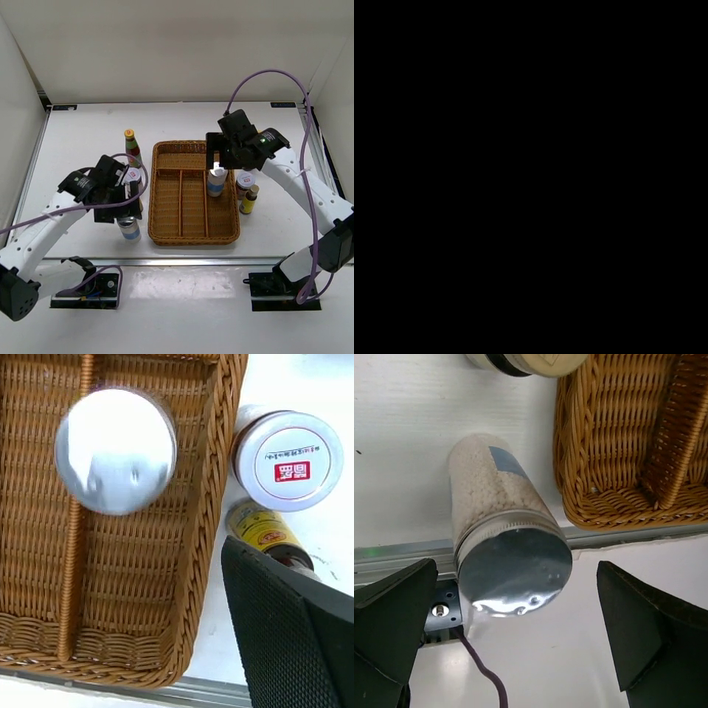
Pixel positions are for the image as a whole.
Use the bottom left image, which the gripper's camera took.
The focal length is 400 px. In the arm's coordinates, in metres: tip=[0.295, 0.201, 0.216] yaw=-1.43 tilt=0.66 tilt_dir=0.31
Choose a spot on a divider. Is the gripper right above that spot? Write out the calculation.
Divider: pixel (72, 576)
Spot straight below the gripper: (118, 511)
Error right in the image ~ -0.050 m
Error up in the image ~ -0.083 m
Image right, in the arm's axes = (cos(yaw), sin(yaw)) = (cos(-1.43), sin(-1.43)) = (0.140, -0.990)
Image up, in the arm's axes = (-sin(yaw), cos(yaw)) = (0.990, 0.140)
Move = error right * image right + error up * image up = -0.050 * (0.140, -0.990) + (-0.083) * (0.990, 0.140) = (-0.089, 0.038) m
Goal = tip + move = (0.295, 0.201) + (-0.089, 0.038) = (0.206, 0.239) m
Length of the move = sqrt((-0.089)**2 + 0.038**2) = 0.097 m
Lined up (within 0.02 m)? 0.097 >= 0.02, so no
